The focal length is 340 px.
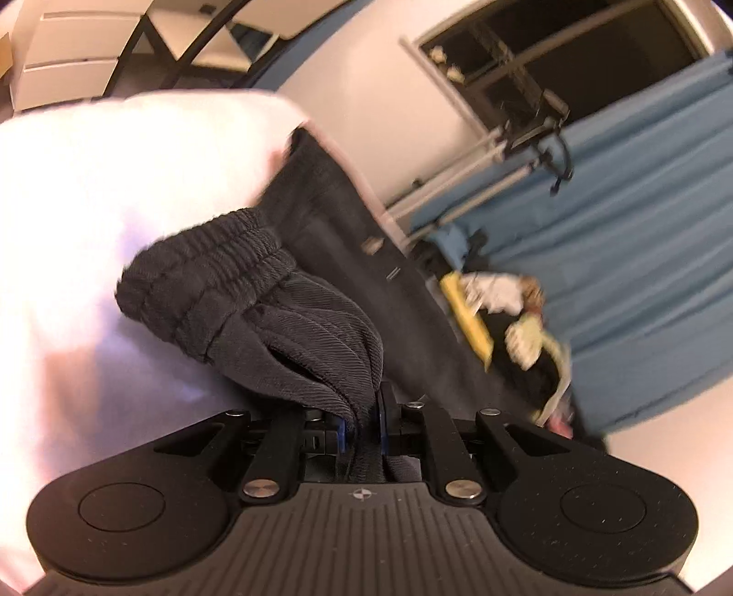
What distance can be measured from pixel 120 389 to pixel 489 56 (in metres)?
1.74

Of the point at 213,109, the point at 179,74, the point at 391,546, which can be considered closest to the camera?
the point at 391,546

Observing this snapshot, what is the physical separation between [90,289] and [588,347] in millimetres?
1845

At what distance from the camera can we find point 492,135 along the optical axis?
1.05 m

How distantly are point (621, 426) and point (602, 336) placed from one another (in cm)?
69.3

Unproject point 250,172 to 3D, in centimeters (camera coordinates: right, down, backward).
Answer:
(-12.5, -15.1, -35.1)

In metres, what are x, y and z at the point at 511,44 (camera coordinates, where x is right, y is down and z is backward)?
(0.686, -1.202, -1.113)

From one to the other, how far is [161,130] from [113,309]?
20.5cm

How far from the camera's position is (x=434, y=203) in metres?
1.23

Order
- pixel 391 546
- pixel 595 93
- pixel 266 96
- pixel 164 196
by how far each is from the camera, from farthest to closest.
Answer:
1. pixel 595 93
2. pixel 266 96
3. pixel 164 196
4. pixel 391 546

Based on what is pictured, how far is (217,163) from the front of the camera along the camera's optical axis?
31.9 centimetres

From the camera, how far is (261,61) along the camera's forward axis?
903 mm

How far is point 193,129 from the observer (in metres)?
0.31

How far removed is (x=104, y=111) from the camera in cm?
23.0

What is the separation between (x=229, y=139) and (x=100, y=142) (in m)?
0.16

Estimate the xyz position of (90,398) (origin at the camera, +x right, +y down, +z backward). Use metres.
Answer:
(-0.167, 0.057, -0.157)

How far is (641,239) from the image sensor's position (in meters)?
1.13

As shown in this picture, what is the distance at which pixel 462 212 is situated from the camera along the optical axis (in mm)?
1142

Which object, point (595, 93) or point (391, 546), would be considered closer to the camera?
point (391, 546)

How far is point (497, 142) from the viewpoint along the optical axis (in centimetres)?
101.7

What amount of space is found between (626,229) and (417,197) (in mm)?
966

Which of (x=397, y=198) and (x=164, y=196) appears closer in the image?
(x=164, y=196)

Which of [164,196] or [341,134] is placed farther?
[341,134]
